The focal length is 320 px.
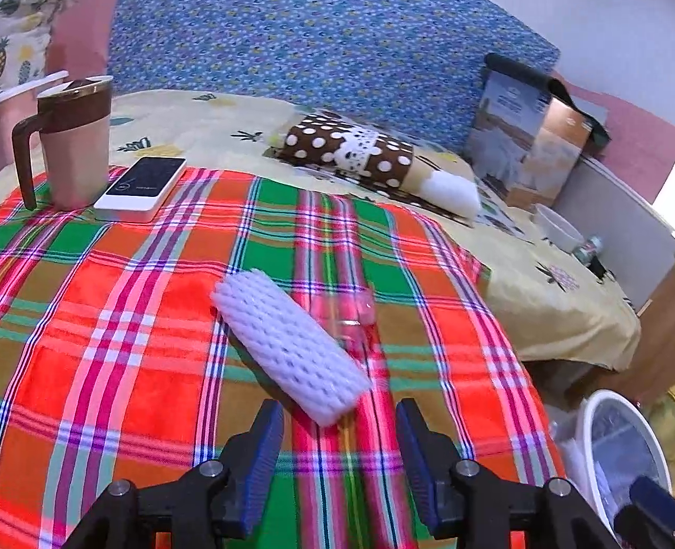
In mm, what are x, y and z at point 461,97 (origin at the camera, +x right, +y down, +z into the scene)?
(537, -814, 1213)

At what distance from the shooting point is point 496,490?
2.27 inches

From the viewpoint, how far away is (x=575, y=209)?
1.08m

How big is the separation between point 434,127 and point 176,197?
4.291 feet

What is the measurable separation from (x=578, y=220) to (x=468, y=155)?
22.25 inches

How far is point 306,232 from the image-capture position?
306 millimetres

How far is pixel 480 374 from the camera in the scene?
228 millimetres

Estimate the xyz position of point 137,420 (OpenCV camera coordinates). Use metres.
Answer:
(-0.107, 0.072, 0.133)

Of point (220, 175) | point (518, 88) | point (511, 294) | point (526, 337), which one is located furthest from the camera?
point (518, 88)

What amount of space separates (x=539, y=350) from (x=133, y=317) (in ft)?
2.65

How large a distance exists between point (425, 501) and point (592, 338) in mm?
909

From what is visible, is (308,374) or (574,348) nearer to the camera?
(308,374)

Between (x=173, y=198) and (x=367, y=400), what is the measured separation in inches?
10.78

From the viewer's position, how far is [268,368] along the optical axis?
166mm

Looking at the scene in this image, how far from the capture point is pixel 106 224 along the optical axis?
9.53 inches

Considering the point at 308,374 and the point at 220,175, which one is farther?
the point at 220,175

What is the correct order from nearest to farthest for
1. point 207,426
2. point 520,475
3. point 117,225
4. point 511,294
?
1. point 207,426
2. point 520,475
3. point 117,225
4. point 511,294

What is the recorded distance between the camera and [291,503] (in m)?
0.13

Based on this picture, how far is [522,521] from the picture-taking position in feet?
0.17

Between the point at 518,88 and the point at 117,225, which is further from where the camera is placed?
the point at 518,88

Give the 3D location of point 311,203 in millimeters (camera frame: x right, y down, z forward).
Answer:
(-28, -76, 337)

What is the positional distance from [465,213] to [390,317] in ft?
1.82

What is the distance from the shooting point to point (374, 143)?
68.3cm
